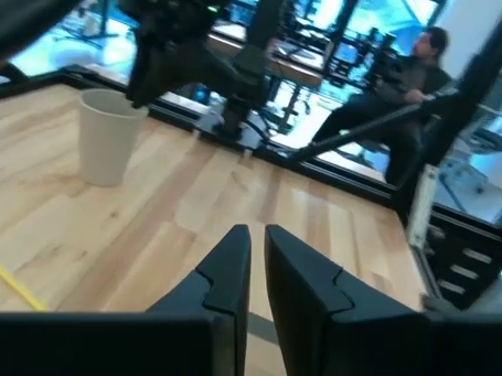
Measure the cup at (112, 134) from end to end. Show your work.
Physical size ~ 13.1 cm
Opposite edges: (111, 186), (114, 91)
Apparent size = sqrt((114 - 111)**2 + (186 - 91)**2) = 95 px
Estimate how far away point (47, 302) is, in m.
0.319
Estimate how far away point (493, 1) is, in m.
3.467
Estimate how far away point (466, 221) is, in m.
0.713
